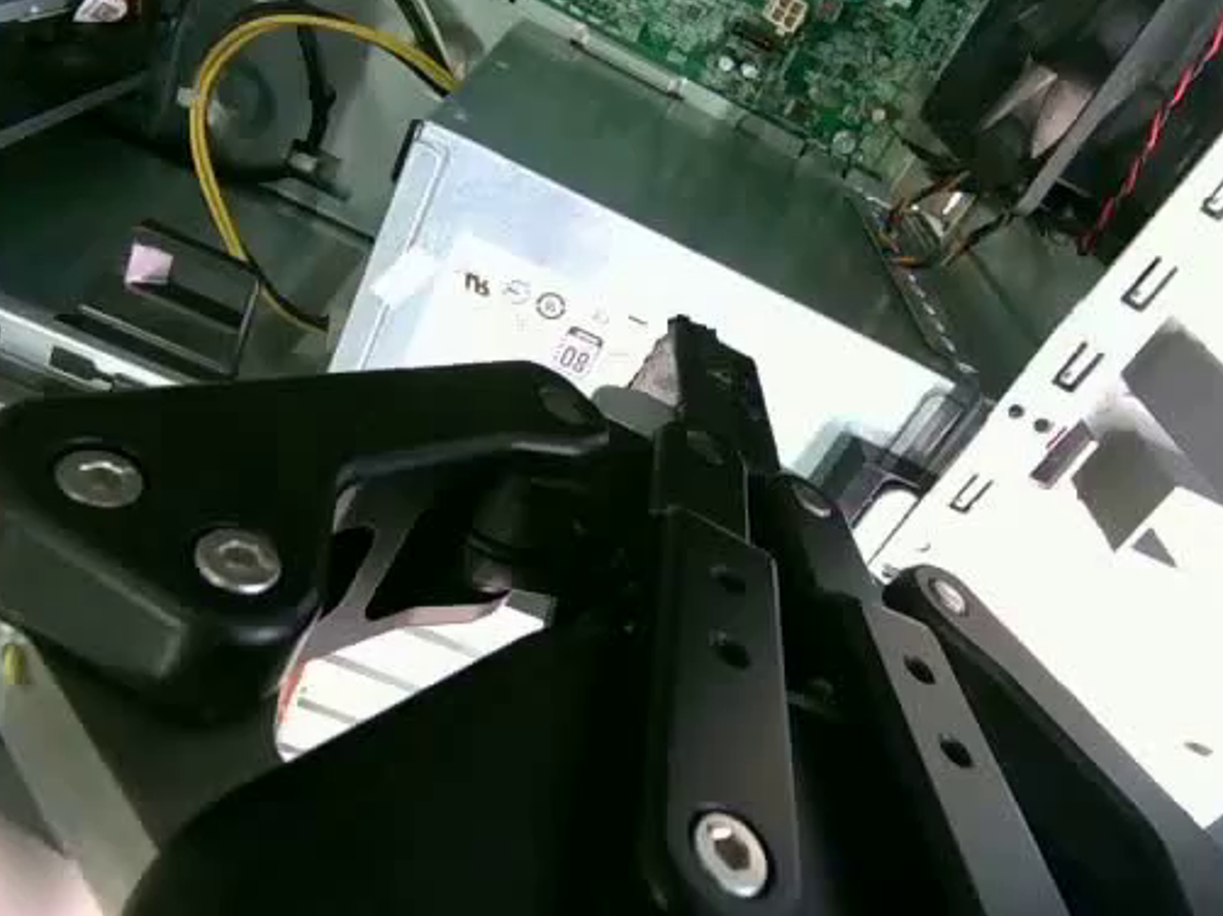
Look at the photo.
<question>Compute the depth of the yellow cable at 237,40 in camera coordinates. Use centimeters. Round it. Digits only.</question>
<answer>28</answer>
